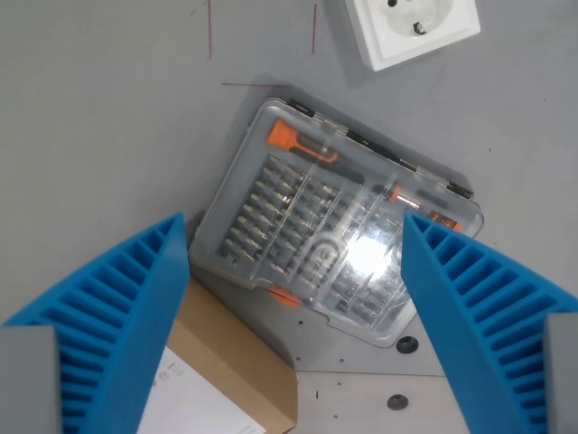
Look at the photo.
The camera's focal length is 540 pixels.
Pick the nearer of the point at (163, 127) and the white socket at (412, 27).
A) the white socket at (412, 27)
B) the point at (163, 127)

A

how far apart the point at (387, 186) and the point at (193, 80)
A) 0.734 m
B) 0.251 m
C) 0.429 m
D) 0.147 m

D

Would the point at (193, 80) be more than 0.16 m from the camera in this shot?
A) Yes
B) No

A

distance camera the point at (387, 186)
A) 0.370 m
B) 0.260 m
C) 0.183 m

A

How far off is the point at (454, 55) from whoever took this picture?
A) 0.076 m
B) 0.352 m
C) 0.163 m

B

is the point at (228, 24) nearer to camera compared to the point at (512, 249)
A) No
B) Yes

B

